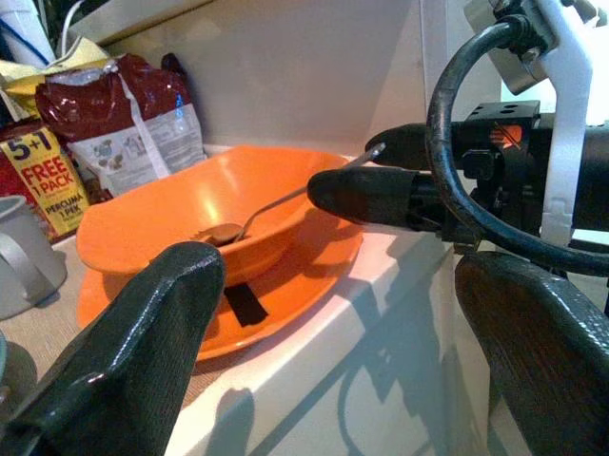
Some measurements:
### Which is further into the scene, pixel (209, 375) or the orange bowl at (191, 214)?
The orange bowl at (191, 214), by depth.

### How far from the camera would you say pixel (158, 268) is?
It's roughly 7.9 cm from the lens.

### For this image, determine the depth of pixel (212, 209).
About 34.9 cm.

### Measure the straight-line distance from pixel (474, 172) to the orange bowl at (191, 214).
Roughly 25.7 cm in a straight line.

### How much extra distance from the camera does pixel (492, 34) have compared with pixel (520, 288)?
It's 3.3 cm deeper.

